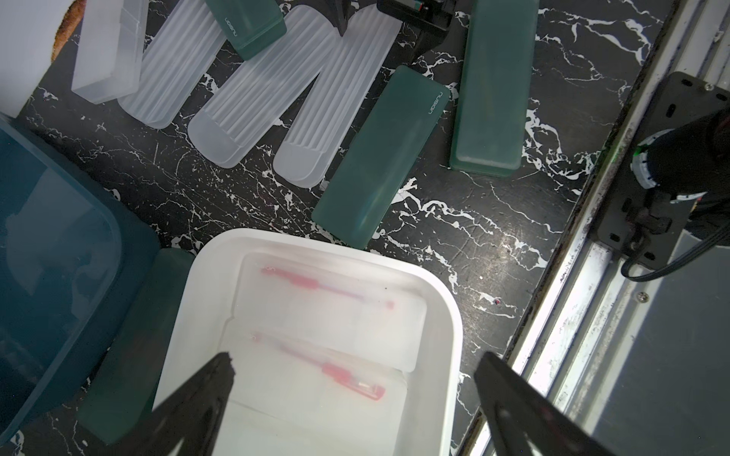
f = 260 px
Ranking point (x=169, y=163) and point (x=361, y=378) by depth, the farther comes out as point (x=169, y=163).
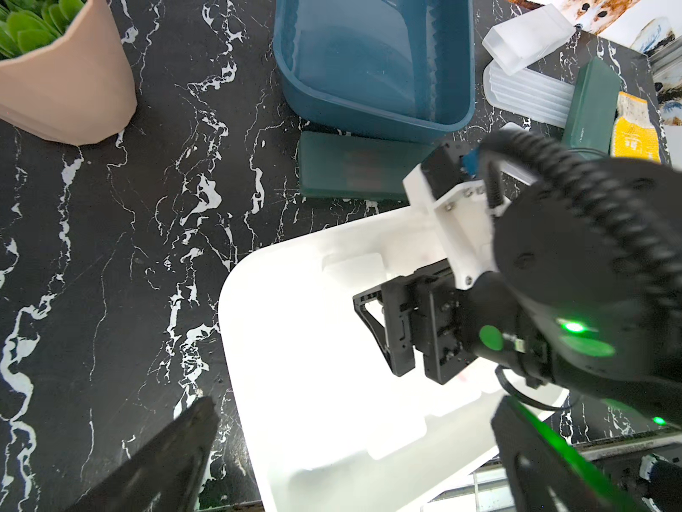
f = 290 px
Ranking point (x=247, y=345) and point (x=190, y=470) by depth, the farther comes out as point (x=247, y=345).
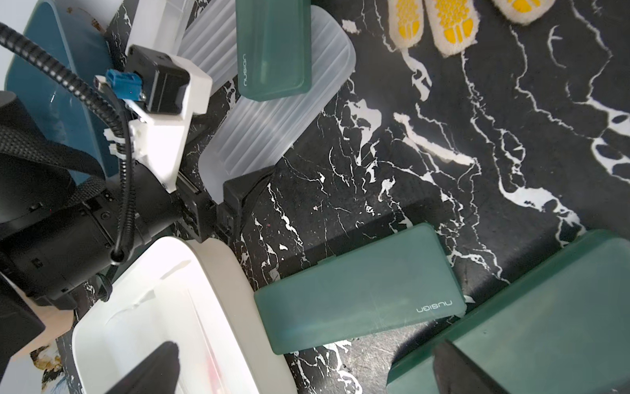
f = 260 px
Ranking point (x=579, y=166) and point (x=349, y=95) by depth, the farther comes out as point (x=349, y=95).
